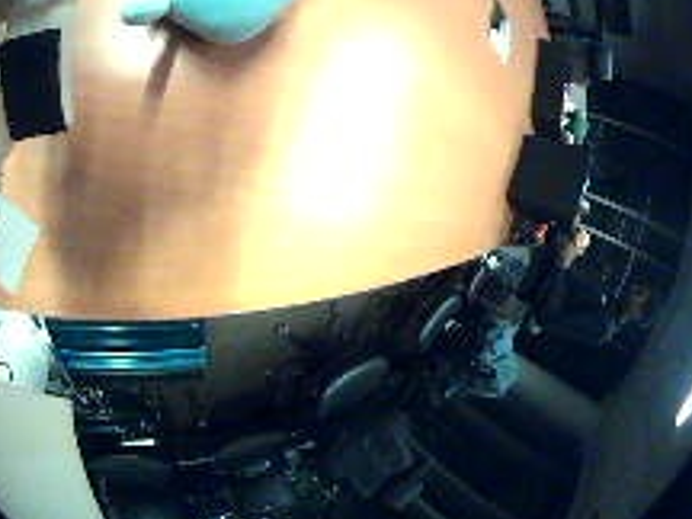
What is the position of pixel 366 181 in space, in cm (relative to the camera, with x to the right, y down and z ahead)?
(3.2, -11.2, 33.3)

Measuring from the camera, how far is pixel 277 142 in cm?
22.3

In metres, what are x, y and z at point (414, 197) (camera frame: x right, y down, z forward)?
(0.129, -0.112, 0.427)

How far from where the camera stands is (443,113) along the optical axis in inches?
14.64

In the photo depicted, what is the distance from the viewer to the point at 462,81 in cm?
36.7

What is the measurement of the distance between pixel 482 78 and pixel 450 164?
0.233 m

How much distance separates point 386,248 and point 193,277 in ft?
1.055

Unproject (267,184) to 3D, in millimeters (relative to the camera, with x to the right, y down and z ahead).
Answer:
(-85, -81, 242)

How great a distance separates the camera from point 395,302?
2.377 meters

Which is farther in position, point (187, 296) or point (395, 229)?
point (395, 229)

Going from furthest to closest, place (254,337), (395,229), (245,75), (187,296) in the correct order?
(254,337)
(395,229)
(187,296)
(245,75)

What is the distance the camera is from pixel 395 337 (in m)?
2.413

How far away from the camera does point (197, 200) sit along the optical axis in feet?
0.663

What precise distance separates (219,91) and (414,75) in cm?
28.6

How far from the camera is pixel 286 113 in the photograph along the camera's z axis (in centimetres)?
21.3

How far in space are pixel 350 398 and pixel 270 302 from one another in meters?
1.416

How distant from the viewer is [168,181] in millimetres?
175

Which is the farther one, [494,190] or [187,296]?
[494,190]

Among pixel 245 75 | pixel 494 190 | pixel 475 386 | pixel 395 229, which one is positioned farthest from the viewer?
pixel 475 386

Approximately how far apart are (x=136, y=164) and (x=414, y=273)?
0.560 metres

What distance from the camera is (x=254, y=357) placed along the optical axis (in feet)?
4.969

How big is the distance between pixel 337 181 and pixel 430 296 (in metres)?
2.383

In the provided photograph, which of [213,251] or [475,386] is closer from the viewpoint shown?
[213,251]
